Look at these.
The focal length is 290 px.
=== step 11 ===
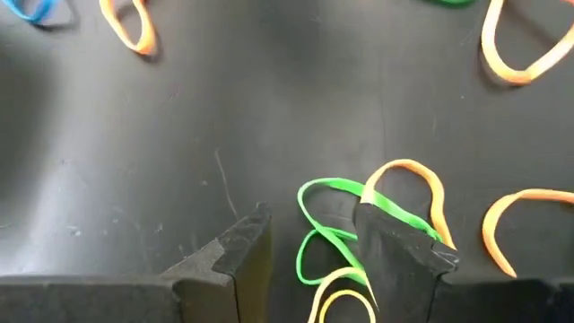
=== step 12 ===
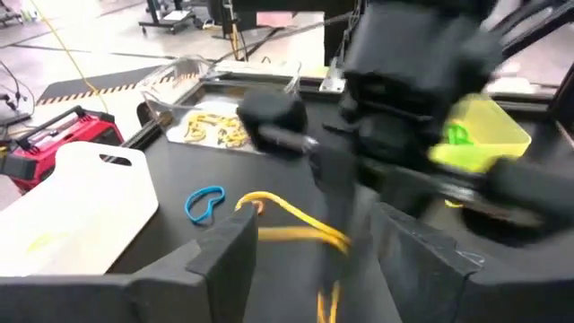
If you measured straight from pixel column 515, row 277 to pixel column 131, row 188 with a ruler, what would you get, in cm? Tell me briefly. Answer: 37.1 centimetres
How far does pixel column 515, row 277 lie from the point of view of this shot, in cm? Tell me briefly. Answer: Depth: 5.6 centimetres.
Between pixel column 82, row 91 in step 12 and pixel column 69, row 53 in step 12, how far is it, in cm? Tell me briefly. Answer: Estimated: 105.7 centimetres.
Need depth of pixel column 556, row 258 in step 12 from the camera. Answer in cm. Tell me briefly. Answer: Maybe 31.7 centimetres.
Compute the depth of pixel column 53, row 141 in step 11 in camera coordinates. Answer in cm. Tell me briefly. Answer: Close to 17.5 centimetres.
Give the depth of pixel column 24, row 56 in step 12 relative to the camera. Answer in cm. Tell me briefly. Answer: Close to 353.1 centimetres.
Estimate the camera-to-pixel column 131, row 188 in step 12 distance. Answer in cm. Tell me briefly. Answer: I'd say 34.6 centimetres.
